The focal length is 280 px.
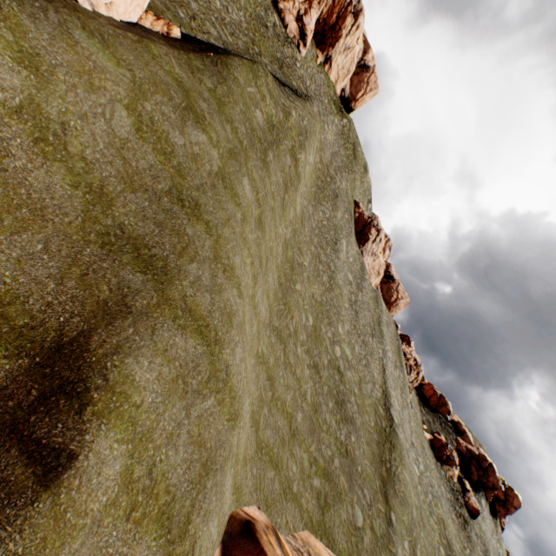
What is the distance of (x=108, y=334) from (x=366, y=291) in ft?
146

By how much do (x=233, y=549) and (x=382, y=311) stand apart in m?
47.1

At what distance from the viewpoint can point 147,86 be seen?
10711mm

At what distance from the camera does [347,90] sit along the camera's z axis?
61.4m

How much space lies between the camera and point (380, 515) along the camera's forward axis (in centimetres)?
2269

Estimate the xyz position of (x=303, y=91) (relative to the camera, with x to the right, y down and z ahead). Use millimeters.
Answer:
(3771, -27420, 40906)

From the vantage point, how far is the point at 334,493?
19375 mm

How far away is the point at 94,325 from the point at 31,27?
27.8 ft

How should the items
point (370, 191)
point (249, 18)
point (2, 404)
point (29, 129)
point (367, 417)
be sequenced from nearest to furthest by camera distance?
point (2, 404) < point (29, 129) < point (367, 417) < point (249, 18) < point (370, 191)

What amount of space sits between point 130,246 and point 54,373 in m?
4.04

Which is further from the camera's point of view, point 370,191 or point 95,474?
point 370,191

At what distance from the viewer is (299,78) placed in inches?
1663

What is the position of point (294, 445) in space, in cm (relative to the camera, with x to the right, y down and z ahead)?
(107, 1058, 1759)

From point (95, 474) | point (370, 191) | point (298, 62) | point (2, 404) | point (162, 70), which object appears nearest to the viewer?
point (2, 404)

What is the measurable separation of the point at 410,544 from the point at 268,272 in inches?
1105

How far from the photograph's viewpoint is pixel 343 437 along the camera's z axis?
76.9 feet

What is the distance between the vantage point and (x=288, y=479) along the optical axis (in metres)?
15.9

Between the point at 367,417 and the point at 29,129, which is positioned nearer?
the point at 29,129

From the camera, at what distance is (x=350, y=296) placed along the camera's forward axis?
3950 cm

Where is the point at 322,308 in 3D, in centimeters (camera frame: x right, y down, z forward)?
(473, 326, 2938)

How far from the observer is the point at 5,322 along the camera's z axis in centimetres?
609

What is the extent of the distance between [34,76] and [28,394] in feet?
26.4

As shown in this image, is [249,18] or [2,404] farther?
[249,18]
